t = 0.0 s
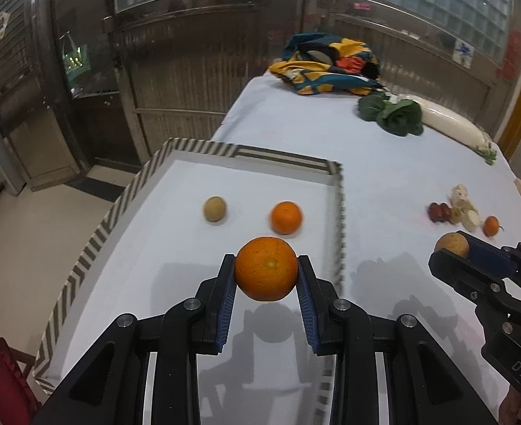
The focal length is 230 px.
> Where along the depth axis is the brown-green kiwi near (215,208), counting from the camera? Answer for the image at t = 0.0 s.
About 22 cm
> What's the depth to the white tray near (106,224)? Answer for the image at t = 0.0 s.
About 19 cm
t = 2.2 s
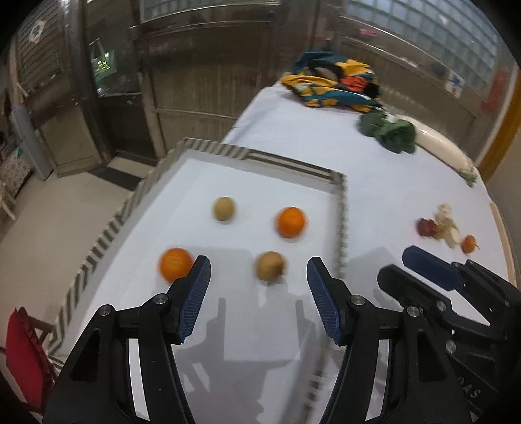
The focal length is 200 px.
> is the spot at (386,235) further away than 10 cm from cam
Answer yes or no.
Yes
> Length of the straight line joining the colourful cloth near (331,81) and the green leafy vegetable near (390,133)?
About 21 cm
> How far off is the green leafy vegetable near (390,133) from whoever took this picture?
About 35 cm
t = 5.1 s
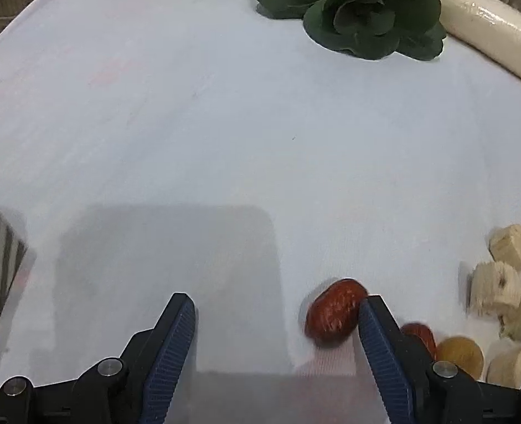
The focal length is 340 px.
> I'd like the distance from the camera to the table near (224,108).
About 18 cm
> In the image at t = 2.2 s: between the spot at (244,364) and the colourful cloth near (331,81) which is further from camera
The colourful cloth near (331,81)
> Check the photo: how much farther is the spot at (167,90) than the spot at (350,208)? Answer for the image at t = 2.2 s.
About 53 cm
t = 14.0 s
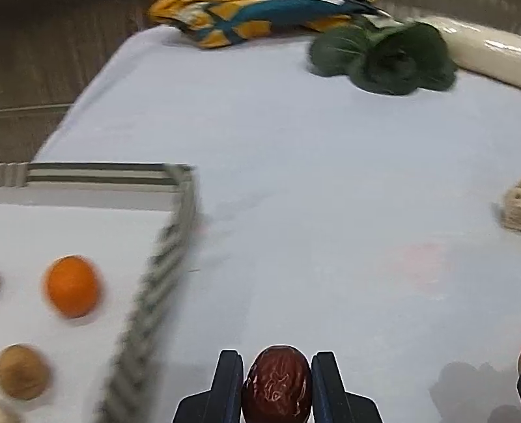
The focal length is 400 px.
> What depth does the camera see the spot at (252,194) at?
About 27 cm
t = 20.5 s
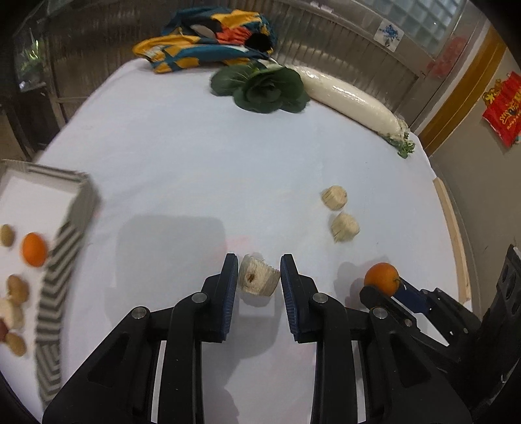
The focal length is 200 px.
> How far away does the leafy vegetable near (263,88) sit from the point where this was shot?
About 29 cm
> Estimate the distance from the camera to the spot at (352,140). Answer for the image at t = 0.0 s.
About 35 cm
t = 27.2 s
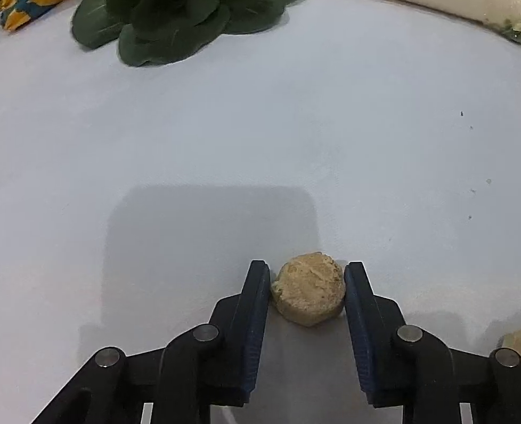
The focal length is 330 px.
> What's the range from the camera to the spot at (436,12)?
About 23 cm
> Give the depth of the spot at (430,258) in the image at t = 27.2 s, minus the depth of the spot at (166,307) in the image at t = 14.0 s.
-6 cm
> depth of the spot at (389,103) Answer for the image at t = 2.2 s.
About 52 cm
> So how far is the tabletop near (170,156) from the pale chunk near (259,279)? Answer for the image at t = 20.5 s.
About 16 cm
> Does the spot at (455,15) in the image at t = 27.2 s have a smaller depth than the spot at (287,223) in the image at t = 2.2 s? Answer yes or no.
No
